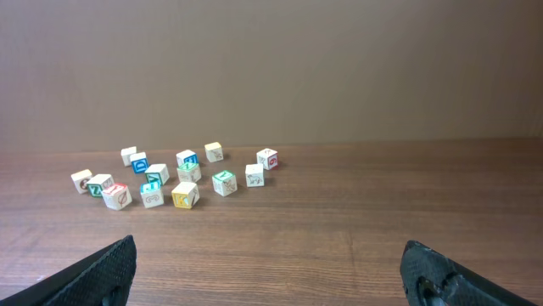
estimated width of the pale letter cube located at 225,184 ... 0.04 m
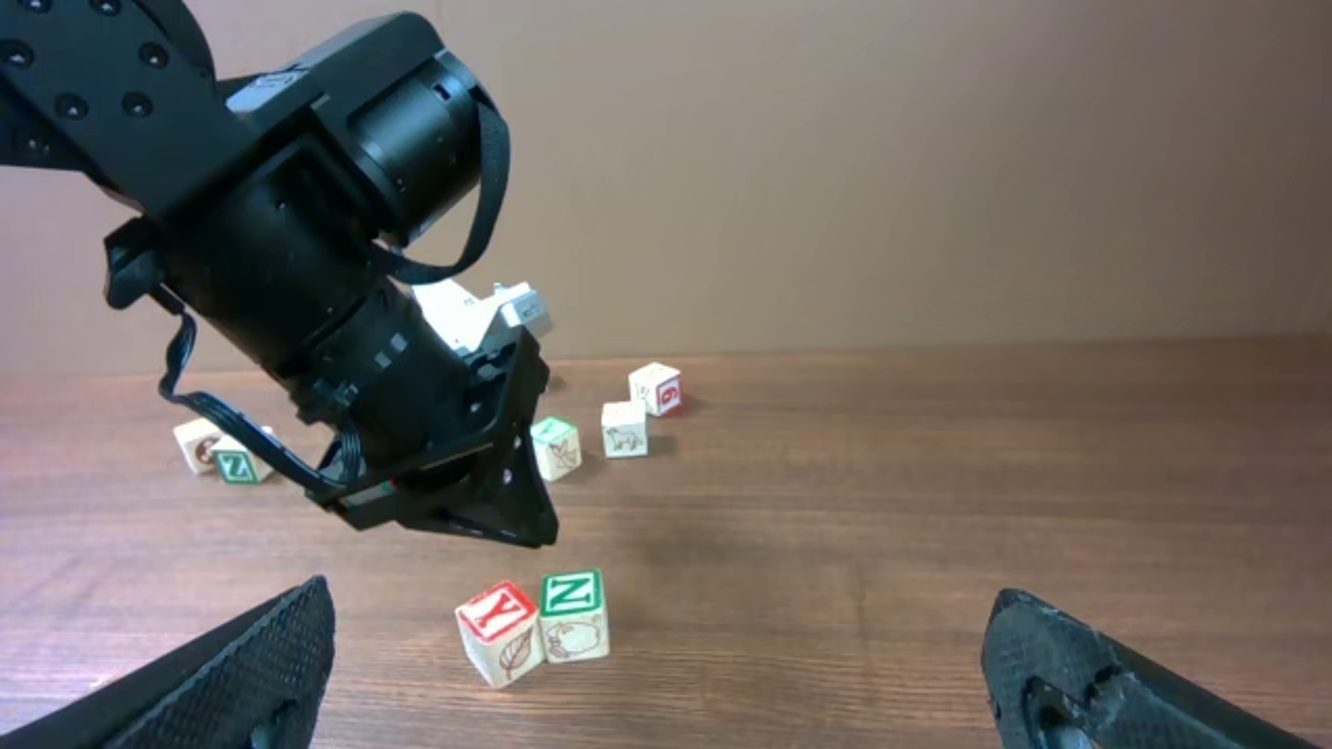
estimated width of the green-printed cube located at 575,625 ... 0.03 m
